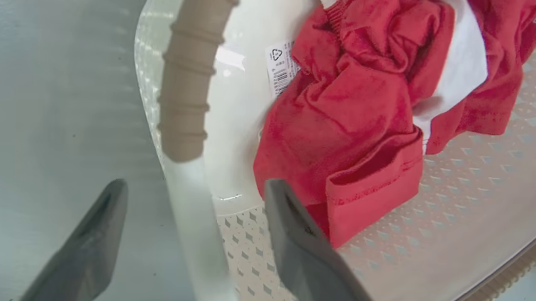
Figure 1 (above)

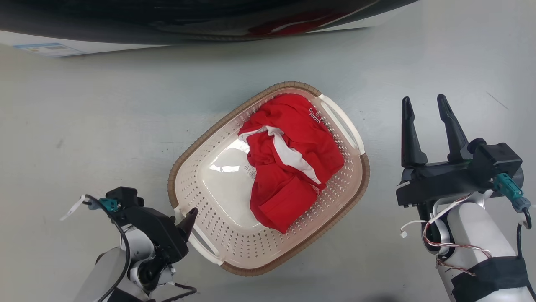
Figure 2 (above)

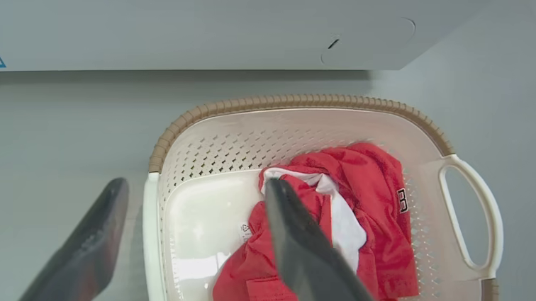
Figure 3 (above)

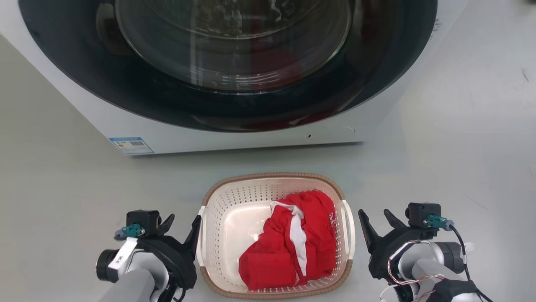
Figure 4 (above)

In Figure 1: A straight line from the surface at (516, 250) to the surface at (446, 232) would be 4.1 cm long.
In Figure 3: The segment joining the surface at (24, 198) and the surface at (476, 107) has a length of 76.2 cm.
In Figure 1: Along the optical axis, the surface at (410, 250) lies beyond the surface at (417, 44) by 4.2 cm.
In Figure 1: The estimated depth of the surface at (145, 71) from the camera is 19.8 cm.
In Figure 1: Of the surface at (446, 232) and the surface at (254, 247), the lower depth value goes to the surface at (254, 247).
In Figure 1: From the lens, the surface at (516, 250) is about 25.4 cm away.
